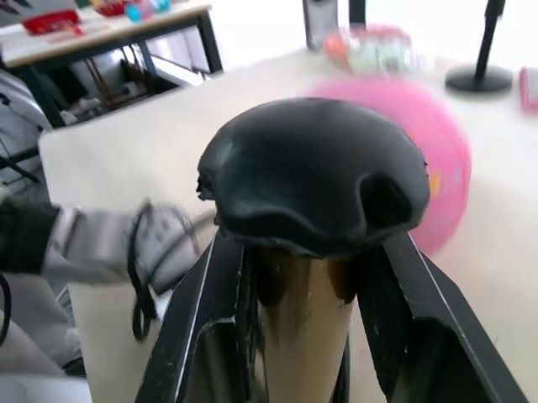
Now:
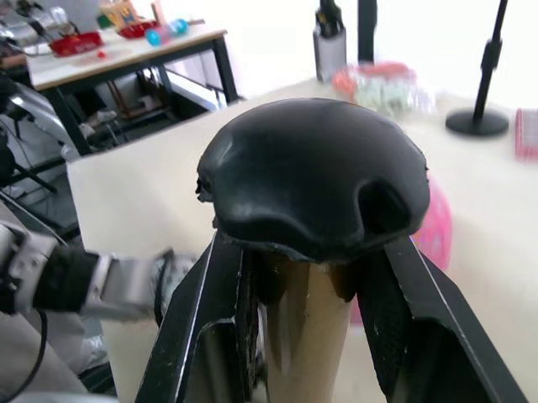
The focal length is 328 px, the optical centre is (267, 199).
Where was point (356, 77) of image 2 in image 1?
[349, 39]
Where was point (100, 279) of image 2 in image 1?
[62, 234]
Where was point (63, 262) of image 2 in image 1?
[14, 212]
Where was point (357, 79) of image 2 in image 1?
[350, 40]
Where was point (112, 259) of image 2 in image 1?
[77, 212]
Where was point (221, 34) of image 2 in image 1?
[205, 9]
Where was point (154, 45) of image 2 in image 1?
[134, 21]
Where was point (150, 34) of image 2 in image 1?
[131, 10]
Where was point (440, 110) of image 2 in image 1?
[439, 69]
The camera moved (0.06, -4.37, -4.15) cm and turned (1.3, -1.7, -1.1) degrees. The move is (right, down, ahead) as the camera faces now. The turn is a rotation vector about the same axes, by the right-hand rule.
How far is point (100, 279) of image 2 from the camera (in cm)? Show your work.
Match in image 1: (62, 234)
Lens distortion: small
Corrected for the turn = (62, 234) rotated by (-1.3, 1.7, 1.1) degrees = (74, 237)
Disparity in y = 237 - 279 = -42 px
Pixels from centre = 237 - 199 = 38 px
Depth = (focal length * move down - pixels from centre * move ahead) / disparity = (328 * (-4.37) - 38 * (-4.15)) / (-42) = (-1433.36 - (-157.7)) / (-42) = -1275.66 / (-42) = 30.4 cm
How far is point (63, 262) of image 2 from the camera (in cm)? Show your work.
Match in image 1: (14, 212)
Lens distortion: small
Corrected for the turn = (14, 212) rotated by (-1.3, 1.7, 1.1) degrees = (29, 214)
Disparity in y = 214 - 262 = -48 px
Pixels from centre = 214 - 199 = 15 px
Depth = (focal length * move down - pixels from centre * move ahead) / disparity = (328 * (-4.37) - 15 * (-4.15)) / (-48) = (-1433.36 - (-62.25)) / (-48) = -1371.11 / (-48) = 28.6 cm
